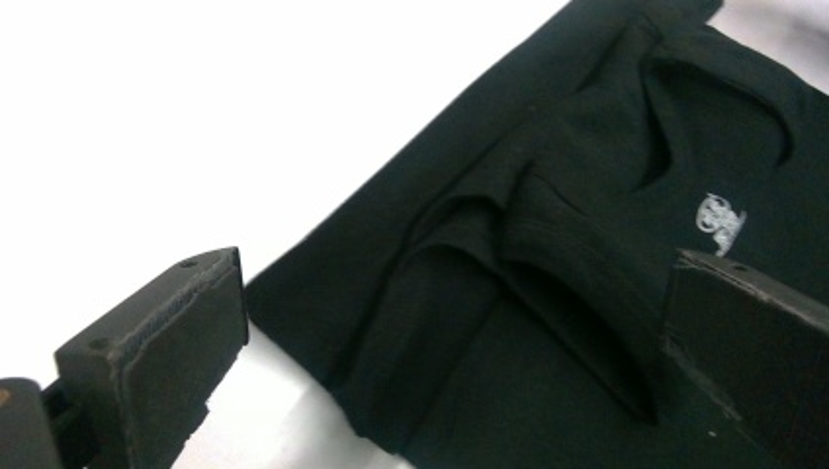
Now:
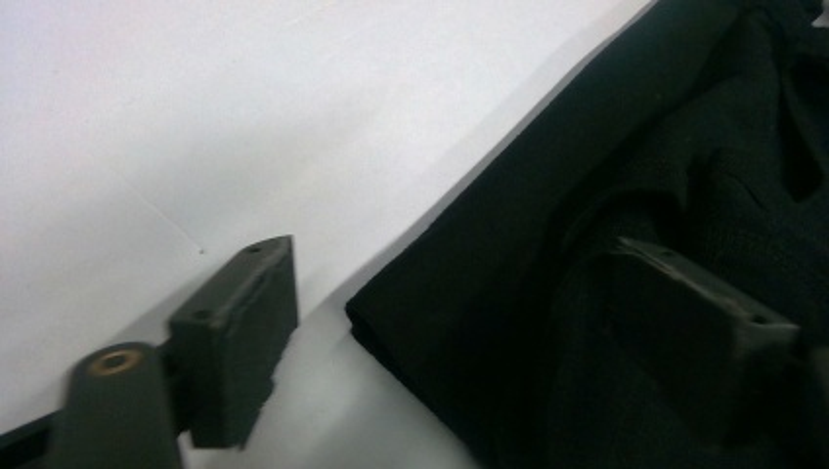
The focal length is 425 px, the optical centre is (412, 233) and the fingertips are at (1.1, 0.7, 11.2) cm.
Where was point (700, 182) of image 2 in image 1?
[517, 185]
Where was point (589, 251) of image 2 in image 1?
[424, 245]
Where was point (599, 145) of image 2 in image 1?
[463, 158]
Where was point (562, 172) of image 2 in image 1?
[426, 184]
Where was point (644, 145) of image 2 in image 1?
[484, 157]
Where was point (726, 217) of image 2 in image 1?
[526, 212]
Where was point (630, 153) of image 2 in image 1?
[474, 164]
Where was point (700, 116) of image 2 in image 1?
[537, 127]
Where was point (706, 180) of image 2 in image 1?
[520, 183]
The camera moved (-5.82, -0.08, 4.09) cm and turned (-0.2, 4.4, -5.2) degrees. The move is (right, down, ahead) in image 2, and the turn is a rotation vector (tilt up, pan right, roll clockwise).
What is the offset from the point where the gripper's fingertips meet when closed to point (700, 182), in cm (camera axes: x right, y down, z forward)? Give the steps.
Match in image 1: (517, 185)
Lens distortion: small
Corrected for the turn = (517, 185) rotated by (0.2, -4.4, 5.2) degrees = (487, 192)
Parallax in x = 487 - 700 = -213 px
Pixels from centre = 487 - 412 = 75 px
Depth = (focal length * move right - pixels from centre * move ahead) / parallax = (425 * (-5.82) - 75 * 4.09) / (-213) = (-2473.5 - 306.75) / (-213) = -2780.25 / (-213) = 13.1 cm
Right of the camera = (x - centre x) * depth / focal length = (700 - 412) * 13.1 / 425 = 8.9 cm
Down from the camera = (y - centre y) * depth / focal length = (182 - 233) * 13.1 / 425 = -1.6 cm
Offset = (right, down, depth) - fingertips = (8.9, -1.6, 13.1) - (1.1, 0.7, 11.2) = (7.8, -2.3, 1.9) cm
Would closing now pinch that exact spot? no
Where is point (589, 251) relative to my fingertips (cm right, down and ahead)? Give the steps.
Match in image 1: (424, 245)
Lens distortion: small
Corrected for the turn = (424, 245) rotated by (0.2, -4.4, 5.2) degrees = (390, 243)
Parallax in x = 390 - 589 = -199 px
Pixels from centre = 390 - 412 = -22 px
Depth = (focal length * move right - pixels from centre * move ahead) / parallax = (425 * (-5.82) - (-22) * 4.09) / (-199) = (-2473.5 - (-89.98)) / (-199) = -2383.52 / (-199) = 12.0 cm
Right of the camera = (x - centre x) * depth / focal length = (589 - 412) * 12.0 / 425 = 5.0 cm
Down from the camera = (y - centre y) * depth / focal length = (251 - 233) * 12.0 / 425 = 0.5 cm
Offset = (right, down, depth) - fingertips = (5.0, 0.5, 12.0) - (1.1, 0.7, 11.2) = (3.9, -0.2, 0.8) cm
Would closing now pinch that exact spot? maybe
